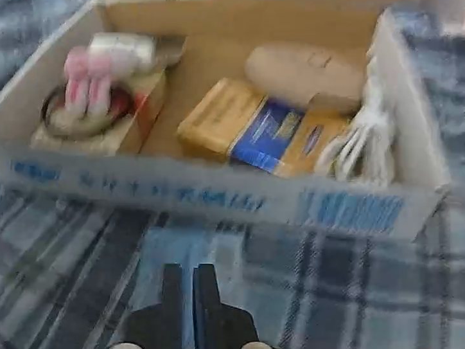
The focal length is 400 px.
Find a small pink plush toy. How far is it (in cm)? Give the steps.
Position in the image: (90, 73)
Endpoints: (102, 50), (102, 117)
Span in pixels = 117 - 50 = 67 px
Real span ≈ 3.9 cm
Distance from the camera = focal length × real span / span in pixels = 400 × 3.9 / 67 = 23.3 cm
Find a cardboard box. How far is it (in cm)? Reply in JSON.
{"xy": [222, 29], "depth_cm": 30.7}
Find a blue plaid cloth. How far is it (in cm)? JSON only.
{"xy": [458, 331], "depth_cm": 13.5}
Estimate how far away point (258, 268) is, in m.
0.176
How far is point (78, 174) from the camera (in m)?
0.194
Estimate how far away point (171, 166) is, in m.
0.170
